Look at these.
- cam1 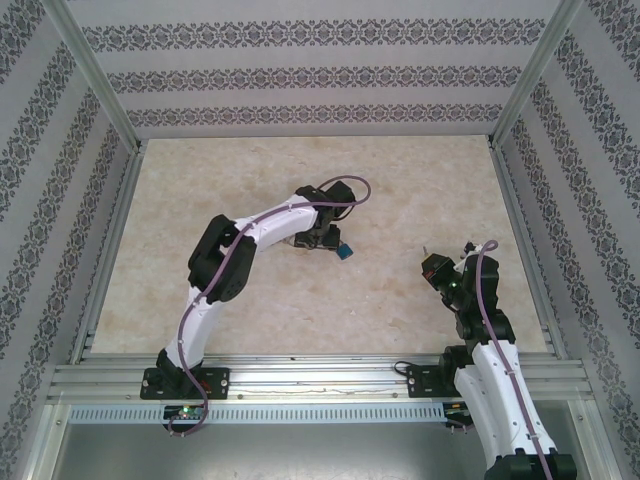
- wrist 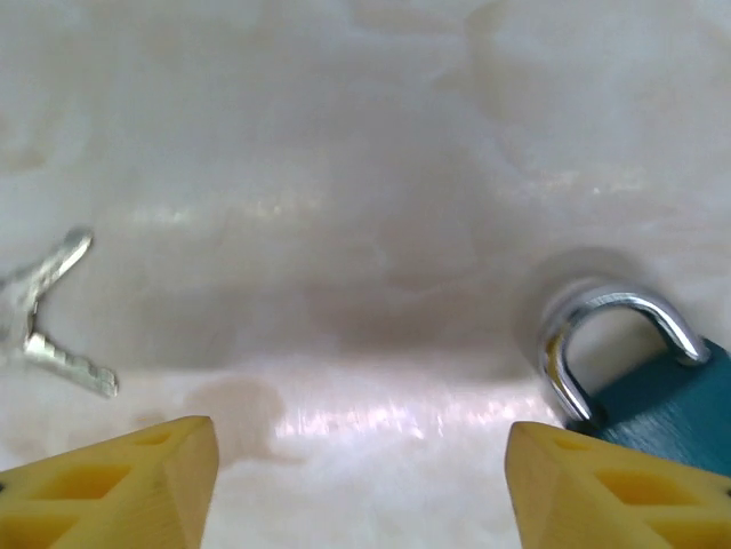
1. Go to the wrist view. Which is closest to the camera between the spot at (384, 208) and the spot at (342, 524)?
It looks like the spot at (384, 208) is nearer.
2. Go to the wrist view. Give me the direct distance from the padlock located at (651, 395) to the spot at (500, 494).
Around 4.6 cm.
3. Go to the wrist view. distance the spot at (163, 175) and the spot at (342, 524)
Straight line: 10.0 cm.
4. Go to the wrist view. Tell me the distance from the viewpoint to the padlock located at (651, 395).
The depth is 9.9 cm.
